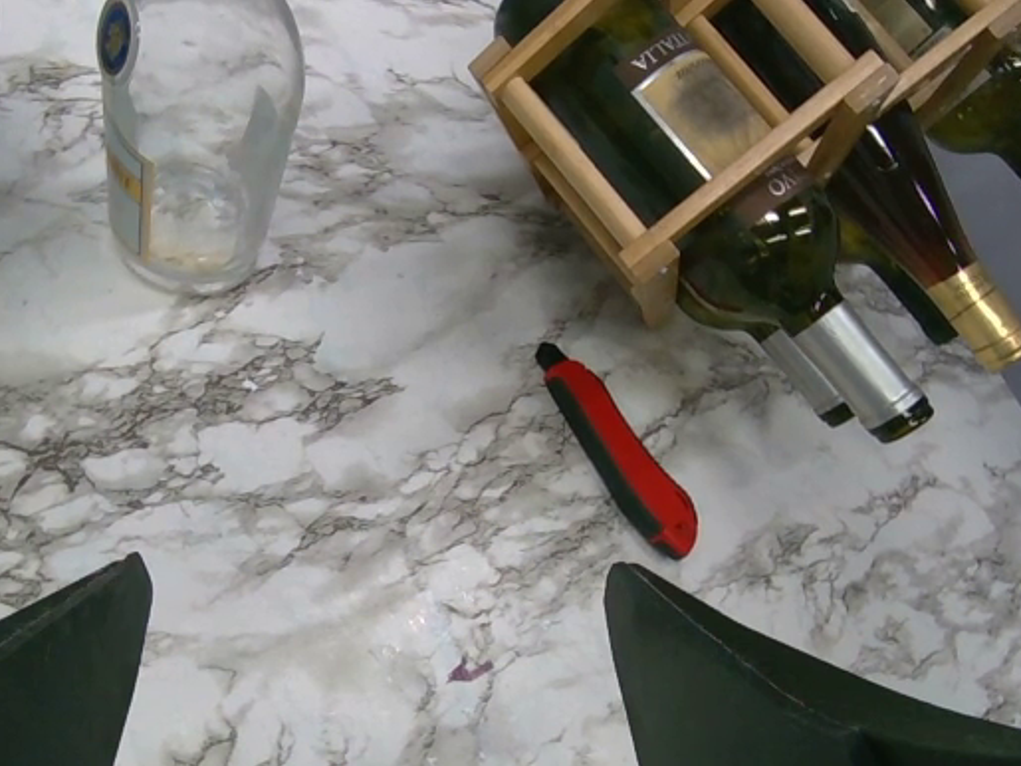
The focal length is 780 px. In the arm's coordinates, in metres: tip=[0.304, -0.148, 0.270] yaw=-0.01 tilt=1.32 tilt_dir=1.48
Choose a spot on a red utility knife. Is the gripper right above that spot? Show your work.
Red utility knife: pixel (657, 507)
Where the gripper would land: (229, 737)
Error right in the image ~ 0.241 m
Error up in the image ~ 0.141 m
Image right, in the arm's axes = (cos(yaw), sin(yaw)) = (cos(-0.01), sin(-0.01)) = (1.000, -0.010)
Image up, in the arm's axes = (-sin(yaw), cos(yaw)) = (0.010, 1.000)
Move = error right * image right + error up * image up = 0.241 * (1.000, -0.010) + 0.141 * (0.010, 1.000) = (0.242, 0.139) m
Goal = tip + move = (0.304, -0.148) + (0.242, 0.139) = (0.546, -0.009) m
Length of the move = sqrt(0.242**2 + 0.139**2) = 0.279 m
Lined up (within 0.02 m)? 0.279 >= 0.02, so no
